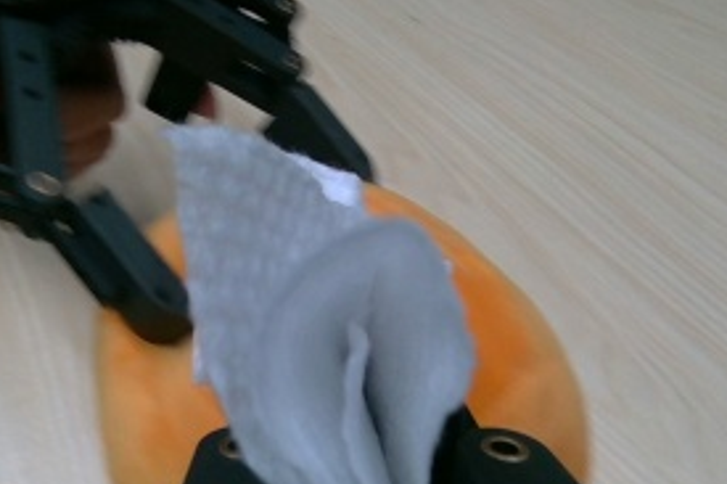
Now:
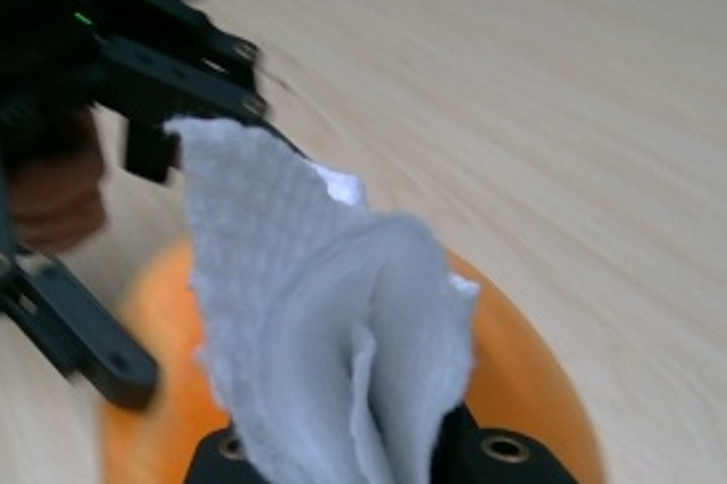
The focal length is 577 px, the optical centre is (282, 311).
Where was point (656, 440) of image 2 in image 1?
[641, 443]
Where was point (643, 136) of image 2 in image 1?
[650, 129]
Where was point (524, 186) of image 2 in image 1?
[528, 167]
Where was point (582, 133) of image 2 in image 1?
[590, 118]
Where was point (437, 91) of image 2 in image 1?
[445, 55]
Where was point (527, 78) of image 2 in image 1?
[538, 53]
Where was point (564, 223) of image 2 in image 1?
[565, 211]
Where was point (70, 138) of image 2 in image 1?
moved
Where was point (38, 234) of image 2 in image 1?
moved
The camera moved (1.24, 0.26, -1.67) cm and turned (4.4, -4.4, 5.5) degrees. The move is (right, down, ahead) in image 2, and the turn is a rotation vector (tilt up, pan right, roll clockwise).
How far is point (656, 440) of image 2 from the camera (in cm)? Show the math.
In image 1: (641, 443)
Lens distortion: small
Without the rotation = (641, 443) rotated by (-4.4, 4.4, -5.5) degrees = (728, 459)
Parallax in x = 728 - 656 = 72 px
Pixels from centre = 728 - 282 = 446 px
Depth = (focal length * move right - pixels from centre * move ahead) / parallax = (577 * 1.24 - 446 * (-1.67)) / 72 = (715.48 - (-744.82)) / 72 = 1460.3 / 72 = 20.3 cm
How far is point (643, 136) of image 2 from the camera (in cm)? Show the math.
In image 1: (650, 129)
Lens distortion: small
Without the rotation = (650, 129) rotated by (-4.4, 4.4, -5.5) degrees = (688, 131)
Parallax in x = 688 - 643 = 45 px
Pixels from centre = 688 - 282 = 406 px
Depth = (focal length * move right - pixels from centre * move ahead) / parallax = (577 * 1.24 - 406 * (-1.67)) / 45 = (715.48 - (-678.02)) / 45 = 1393.5 / 45 = 31.0 cm
